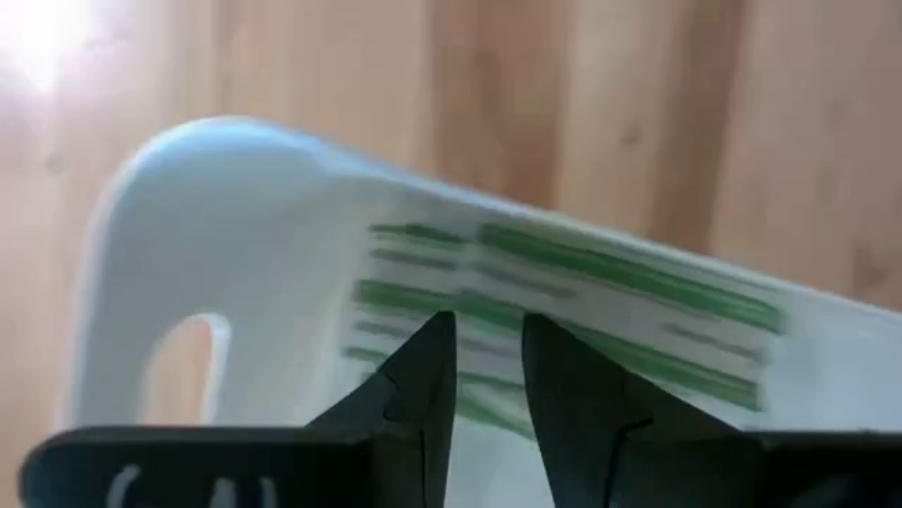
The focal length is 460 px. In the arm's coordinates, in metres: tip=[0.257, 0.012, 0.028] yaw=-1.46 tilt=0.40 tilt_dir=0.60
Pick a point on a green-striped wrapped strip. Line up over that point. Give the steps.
Green-striped wrapped strip: pixel (564, 288)
Spot straight below the gripper: (502, 328)
Offset right in the image ≈ 0.017 m
Offset up in the image ≈ 0.011 m
Image right, in the arm's axes = (cos(yaw), sin(yaw)) = (cos(-1.46), sin(-1.46)) = (0.111, -0.994)
Image up, in the arm's axes = (-sin(yaw), cos(yaw)) = (0.994, 0.111)
Move = offset right × image right + offset up × image up = 0.017 × (0.111, -0.994) + 0.011 × (0.994, 0.111) = (0.013, -0.016) m
Goal = tip + move = (0.257, 0.012) + (0.013, -0.016) = (0.270, -0.004) m
Distance to move = √(0.013² + (-0.016)²) = 0.021 m
Lined up before the move (within 0.02 m)? 0.021 ≥ 0.02, so no
